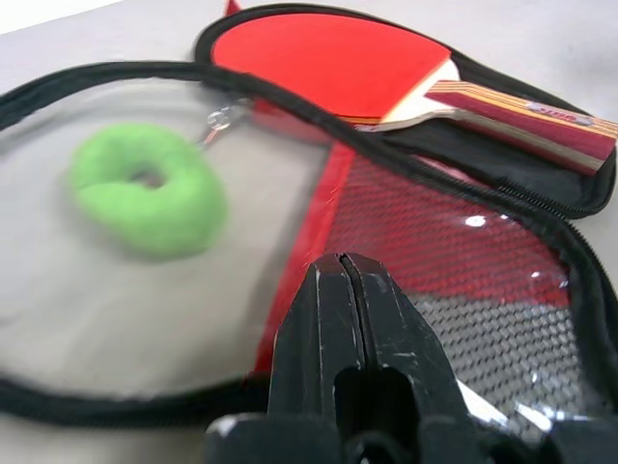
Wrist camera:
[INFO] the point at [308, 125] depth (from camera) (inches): 7.8
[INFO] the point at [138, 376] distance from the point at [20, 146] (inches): 5.3
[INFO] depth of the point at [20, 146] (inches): 7.1
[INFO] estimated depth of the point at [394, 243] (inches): 6.1
